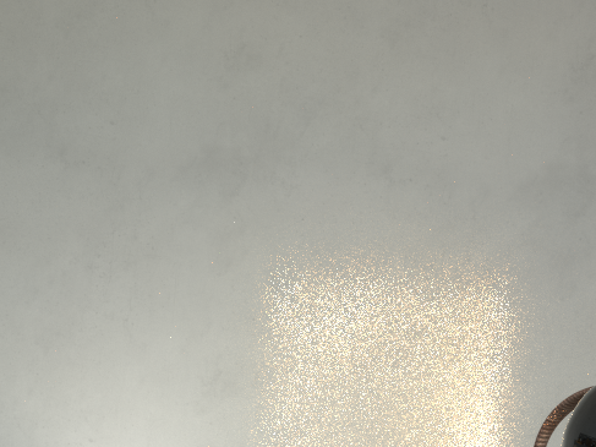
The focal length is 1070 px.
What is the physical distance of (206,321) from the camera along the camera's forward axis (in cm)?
428

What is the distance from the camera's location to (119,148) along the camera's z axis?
14.3ft

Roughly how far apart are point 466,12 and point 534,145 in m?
0.56

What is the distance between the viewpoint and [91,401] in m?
4.27

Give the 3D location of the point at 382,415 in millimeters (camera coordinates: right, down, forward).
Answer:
(323, 751, 4223)

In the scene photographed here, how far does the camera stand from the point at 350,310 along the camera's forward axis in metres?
4.27

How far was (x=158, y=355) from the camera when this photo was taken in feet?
14.0

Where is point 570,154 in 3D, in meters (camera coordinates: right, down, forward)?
(1.01, -0.24, 4.29)

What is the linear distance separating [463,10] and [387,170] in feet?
2.17

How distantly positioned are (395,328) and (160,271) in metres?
0.95

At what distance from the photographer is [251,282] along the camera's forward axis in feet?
14.1

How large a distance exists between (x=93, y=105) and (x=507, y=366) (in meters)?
1.92

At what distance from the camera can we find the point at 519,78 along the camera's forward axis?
14.2ft

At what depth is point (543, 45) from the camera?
433 centimetres

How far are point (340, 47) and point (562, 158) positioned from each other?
93 cm

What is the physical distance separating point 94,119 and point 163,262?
648 millimetres

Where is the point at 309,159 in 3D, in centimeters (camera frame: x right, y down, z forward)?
(4, -24, 432)

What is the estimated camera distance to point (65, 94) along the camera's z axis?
14.4 ft
